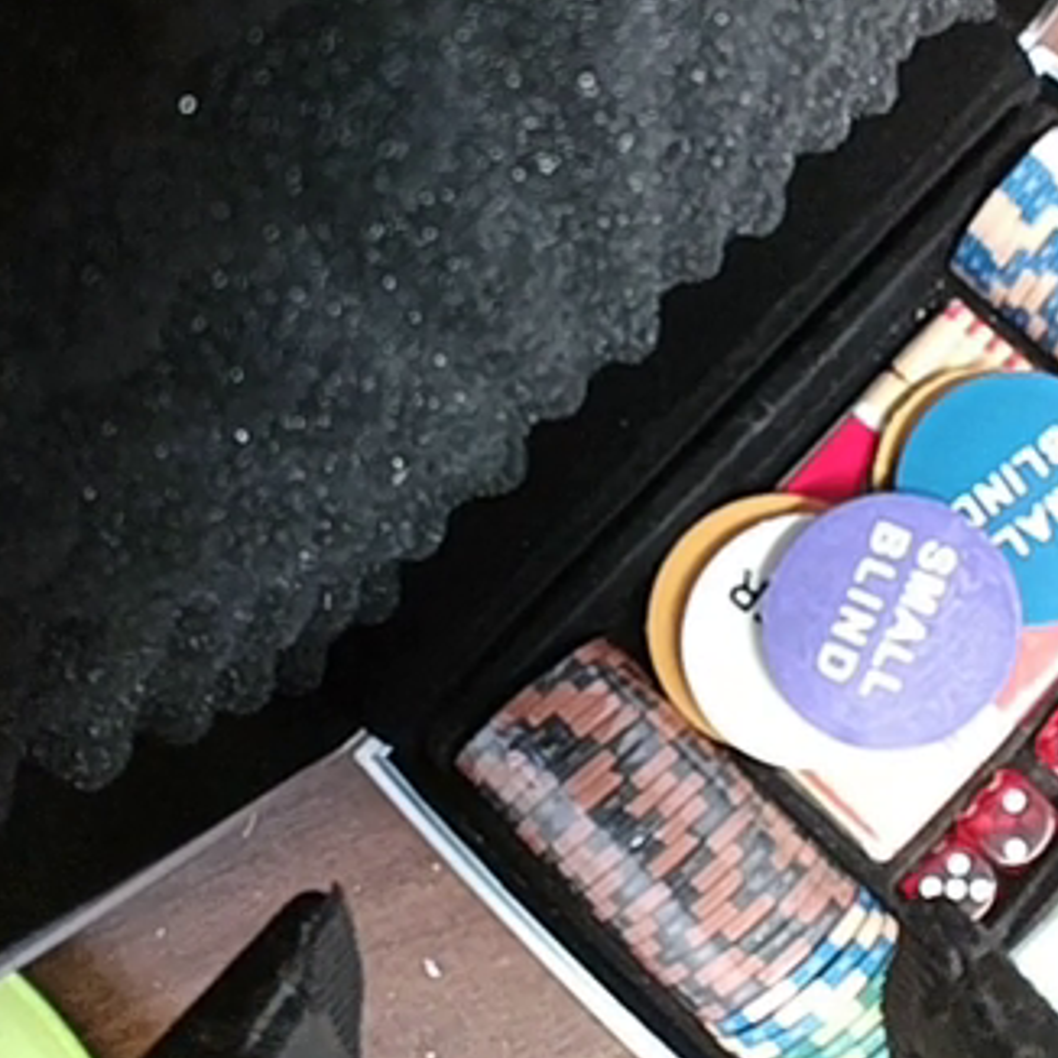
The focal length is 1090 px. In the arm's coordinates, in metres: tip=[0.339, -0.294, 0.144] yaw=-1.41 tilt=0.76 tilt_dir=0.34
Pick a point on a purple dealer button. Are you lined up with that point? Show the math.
Purple dealer button: at (894, 605)
Spot straight below the gripper: (707, 856)
Error right in the picture ≈ 0.033 m
Error up in the picture ≈ 0.043 m
Picture right, in the arm's axes = (cos(yaw), sin(yaw)) = (cos(-1.41), sin(-1.41)) = (0.160, -0.987)
Picture up, in the arm's axes = (-sin(yaw), cos(yaw)) = (0.987, 0.160)
Move = error right · picture right + error up · picture up = 0.033 · (0.160, -0.987) + 0.043 · (0.987, 0.160) = (0.048, -0.026) m
New position = tip + move = (0.339, -0.294) + (0.048, -0.026) = (0.387, -0.320) m
Distance to move = √(0.048² + (-0.026)²) = 0.055 m
Lined up (within 0.02 m)? 0.055 ≥ 0.02, so no
